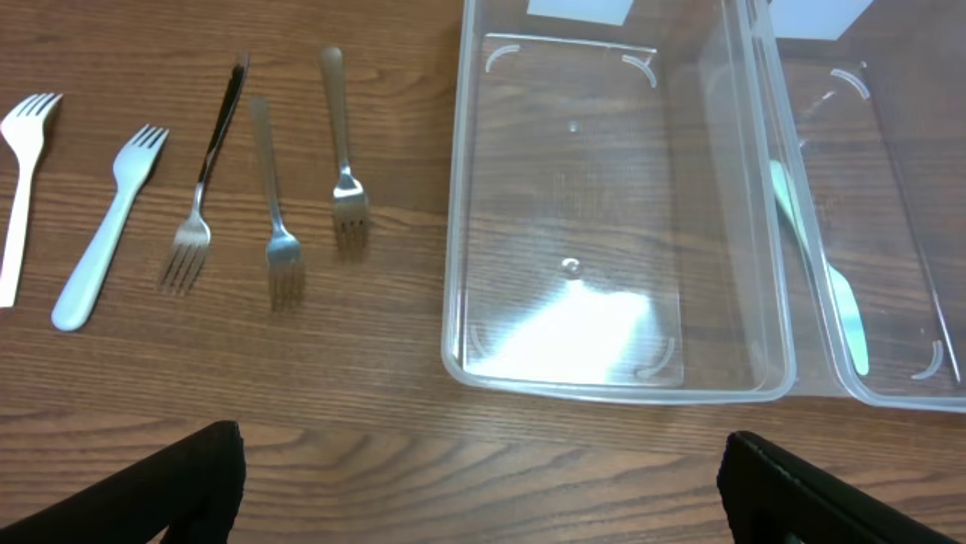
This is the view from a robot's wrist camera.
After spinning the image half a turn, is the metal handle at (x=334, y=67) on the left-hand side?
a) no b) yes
a
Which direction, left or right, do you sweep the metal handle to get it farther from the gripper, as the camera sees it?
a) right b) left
b
